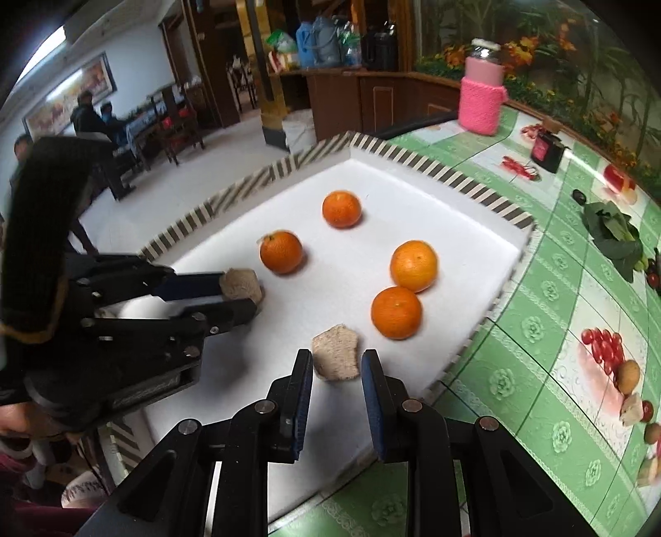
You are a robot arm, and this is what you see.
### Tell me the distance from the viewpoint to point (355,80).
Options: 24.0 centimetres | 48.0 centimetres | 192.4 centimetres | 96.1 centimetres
96.1 centimetres

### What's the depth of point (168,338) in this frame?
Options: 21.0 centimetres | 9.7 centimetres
9.7 centimetres

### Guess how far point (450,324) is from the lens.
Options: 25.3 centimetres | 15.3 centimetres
15.3 centimetres

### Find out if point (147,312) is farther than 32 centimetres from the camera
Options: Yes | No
No

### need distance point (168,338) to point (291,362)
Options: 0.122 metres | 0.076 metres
0.076 metres

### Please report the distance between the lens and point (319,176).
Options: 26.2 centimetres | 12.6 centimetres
26.2 centimetres

